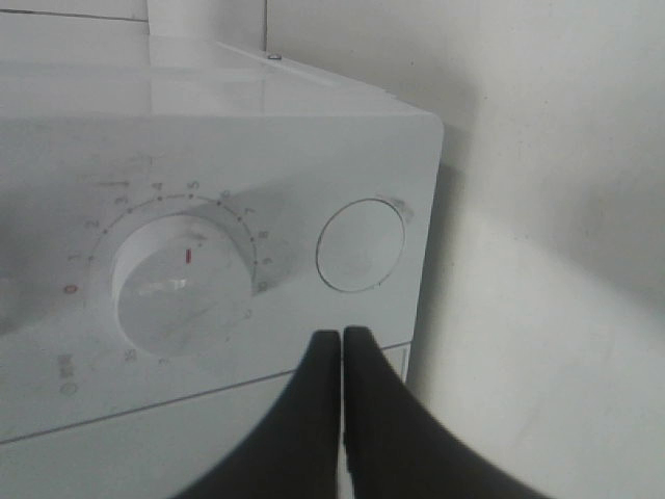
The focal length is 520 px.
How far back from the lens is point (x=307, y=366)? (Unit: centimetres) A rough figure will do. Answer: 10 cm.
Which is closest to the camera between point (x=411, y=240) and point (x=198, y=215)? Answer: Point (x=198, y=215).
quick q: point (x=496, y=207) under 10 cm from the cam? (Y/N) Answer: N.
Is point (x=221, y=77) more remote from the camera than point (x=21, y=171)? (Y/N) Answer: Y.
